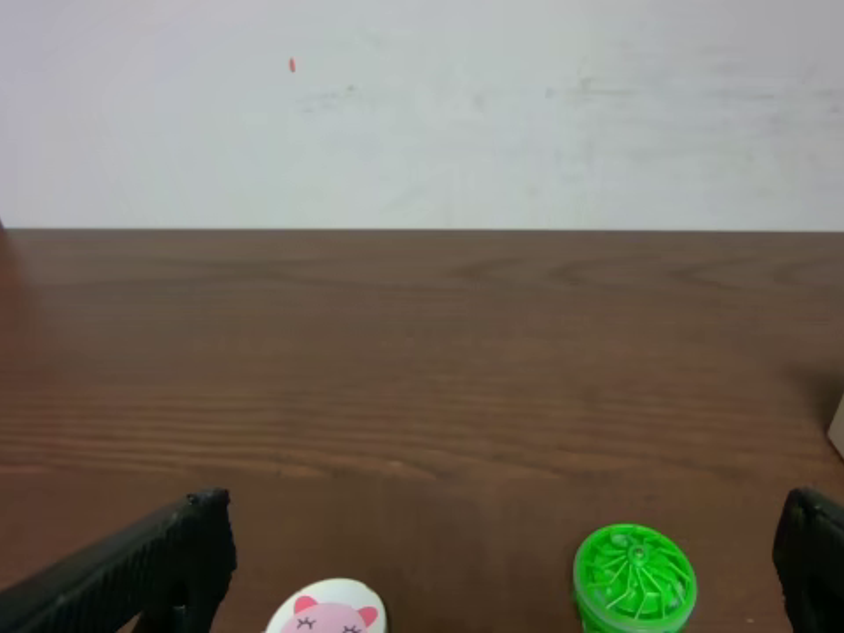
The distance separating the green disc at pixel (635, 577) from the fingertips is 17 cm.
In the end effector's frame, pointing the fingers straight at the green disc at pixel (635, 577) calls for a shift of 6 cm right and 13 cm down.
